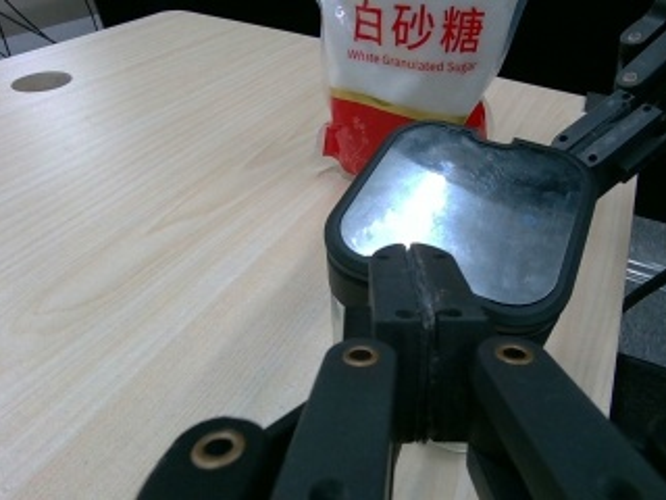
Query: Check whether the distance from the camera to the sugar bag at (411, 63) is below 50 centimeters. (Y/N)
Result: Y
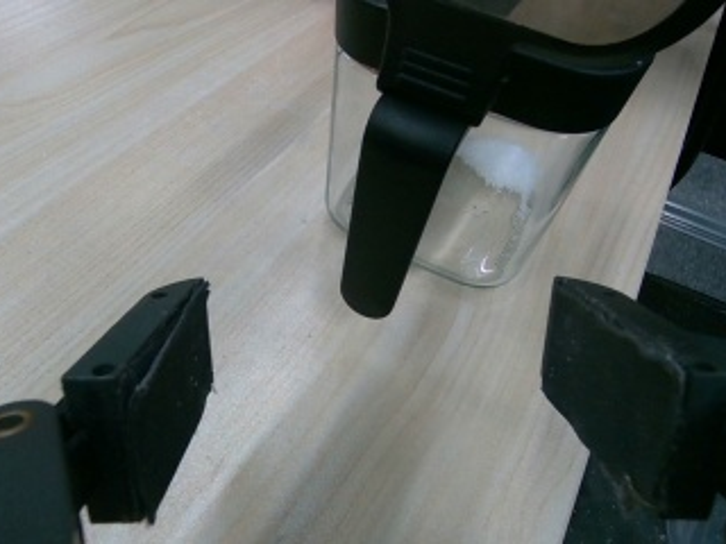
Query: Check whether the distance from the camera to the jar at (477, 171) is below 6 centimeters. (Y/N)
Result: N
